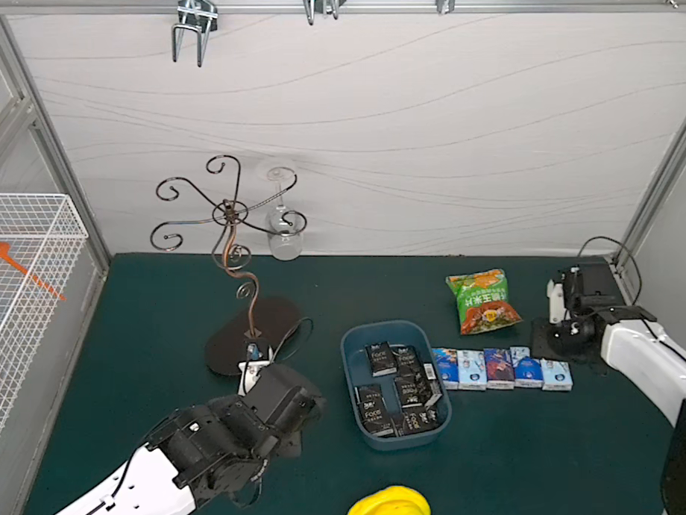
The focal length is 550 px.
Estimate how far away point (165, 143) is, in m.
1.037
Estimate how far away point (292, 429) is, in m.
0.576
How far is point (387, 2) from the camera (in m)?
0.811
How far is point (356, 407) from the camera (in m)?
0.922
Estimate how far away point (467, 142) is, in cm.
106.3
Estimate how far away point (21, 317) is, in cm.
65.9
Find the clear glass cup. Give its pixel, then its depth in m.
(285, 243), 1.014 m
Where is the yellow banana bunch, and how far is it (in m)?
(396, 506), 0.821 m
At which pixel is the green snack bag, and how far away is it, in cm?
(482, 299), 110.3 cm
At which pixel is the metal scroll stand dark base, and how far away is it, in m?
(266, 328), 1.089 m
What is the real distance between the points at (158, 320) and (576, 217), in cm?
91.9
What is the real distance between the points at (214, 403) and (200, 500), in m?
0.105
